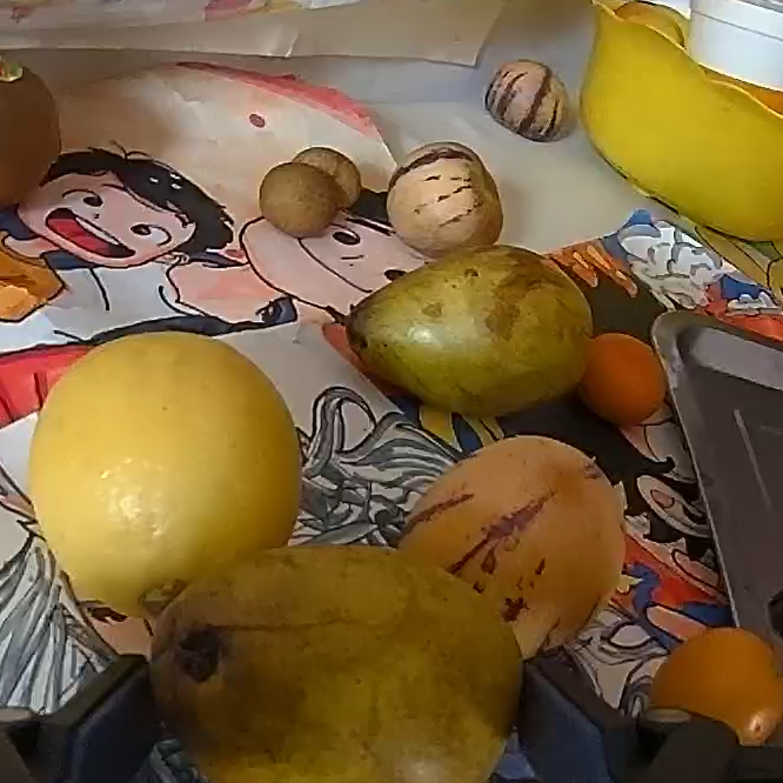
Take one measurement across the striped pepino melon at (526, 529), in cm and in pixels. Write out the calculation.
Physical size ≈ 4.5 cm
Edges: (451, 467), (607, 596)
Size in pixels = √((607 - 451)² + (596 - 467)²) = 202 px
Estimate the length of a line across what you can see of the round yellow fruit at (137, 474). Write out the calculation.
Physical size ≈ 5.4 cm
Edges: (40, 527), (281, 397)
Size in pixels = √((281 - 40)² + (527 - 397)²) = 274 px
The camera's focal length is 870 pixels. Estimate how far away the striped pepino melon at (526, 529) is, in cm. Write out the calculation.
Distance = focal length × physical size / size in pixels = 870 × 4.5 / 202 = 19.4 cm
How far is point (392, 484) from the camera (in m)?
0.229
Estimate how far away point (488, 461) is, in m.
0.187
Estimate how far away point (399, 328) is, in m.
0.245
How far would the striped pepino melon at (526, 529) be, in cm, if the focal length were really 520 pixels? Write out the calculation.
Distance = focal length × physical size / size in pixels = 520 × 4.5 / 202 = 11.6 cm
